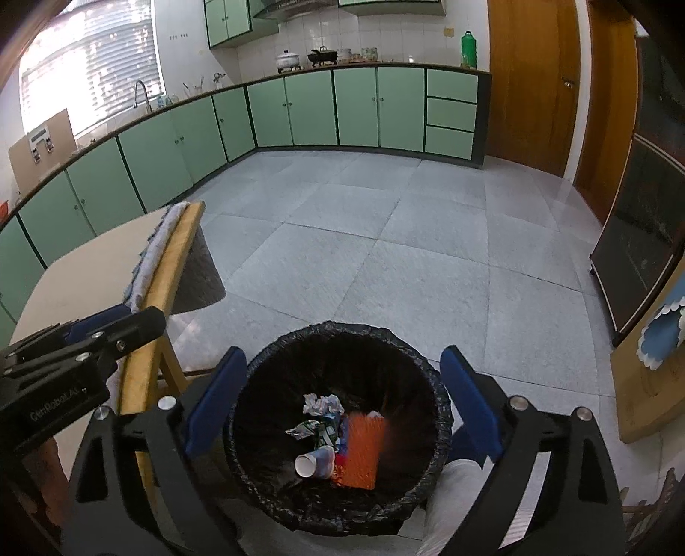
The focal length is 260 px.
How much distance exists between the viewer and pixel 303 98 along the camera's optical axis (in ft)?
5.899

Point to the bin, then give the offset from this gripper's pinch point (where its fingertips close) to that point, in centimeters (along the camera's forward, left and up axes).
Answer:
(428, 372), offset (23.3, -12.5, -10.4)

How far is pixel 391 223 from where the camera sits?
1.171m

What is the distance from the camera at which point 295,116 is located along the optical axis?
1952 millimetres

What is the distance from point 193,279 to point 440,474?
1.949ft

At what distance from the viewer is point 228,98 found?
1757 millimetres

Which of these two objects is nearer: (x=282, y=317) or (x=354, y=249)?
(x=282, y=317)

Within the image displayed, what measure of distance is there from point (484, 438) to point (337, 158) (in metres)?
2.077

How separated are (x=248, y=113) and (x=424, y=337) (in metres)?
2.496

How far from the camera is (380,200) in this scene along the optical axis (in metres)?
1.343

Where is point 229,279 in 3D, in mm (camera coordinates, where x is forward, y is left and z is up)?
(1001, 469, 1)

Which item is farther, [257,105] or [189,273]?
[257,105]

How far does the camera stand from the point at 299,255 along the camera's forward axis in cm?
106.4

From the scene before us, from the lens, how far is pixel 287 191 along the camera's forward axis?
1519 mm

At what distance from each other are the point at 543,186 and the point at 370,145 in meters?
1.423

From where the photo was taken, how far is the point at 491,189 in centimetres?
140.9

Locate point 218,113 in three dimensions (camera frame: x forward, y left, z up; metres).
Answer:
(1.740, 1.085, 1.434)
